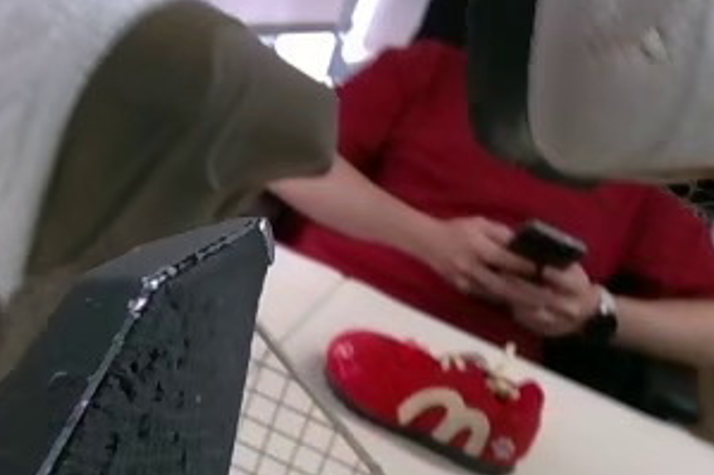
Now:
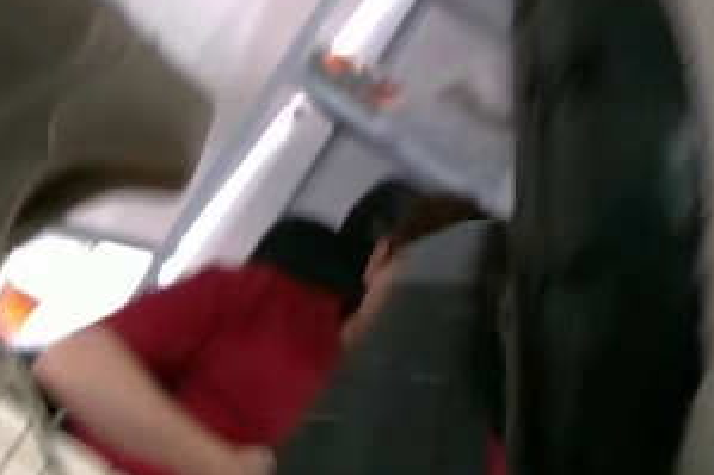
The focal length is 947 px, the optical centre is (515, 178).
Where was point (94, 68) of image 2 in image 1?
[230, 99]
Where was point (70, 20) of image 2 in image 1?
[197, 69]
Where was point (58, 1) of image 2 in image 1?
[183, 50]
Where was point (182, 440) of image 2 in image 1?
[398, 218]
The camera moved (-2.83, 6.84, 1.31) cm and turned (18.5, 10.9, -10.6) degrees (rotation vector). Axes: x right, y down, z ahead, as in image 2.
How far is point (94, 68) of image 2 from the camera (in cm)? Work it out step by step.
Same point in image 1: (230, 99)
Lens distortion: small
With the camera's turn undone = (230, 99) rotated by (-18.5, -10.9, 10.6) degrees = (4, 339)
Parallax in y = 339 - 68 = 271 px
Pixels from centre = 339 - 178 = 161 px
Depth = (focal length * move down - pixels from centre * move ahead) / parallax = (947 * 6.84 - 161 * 1.31) / 271 = (6477.48 - 210.91) / 271 = 6266.57 / 271 = 23.1 cm
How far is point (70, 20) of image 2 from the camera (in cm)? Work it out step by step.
Same point in image 1: (197, 69)
Lens distortion: small
With the camera's turn undone = (197, 69) rotated by (-18.5, -10.9, 10.6) degrees = (-23, 300)
Parallax in y = 300 - 20 = 280 px
Pixels from centre = 300 - 178 = 122 px
Depth = (focal length * move down - pixels from centre * move ahead) / parallax = (947 * 6.84 - 122 * 1.31) / 280 = (6477.48 - 159.82) / 280 = 6317.66 / 280 = 22.6 cm
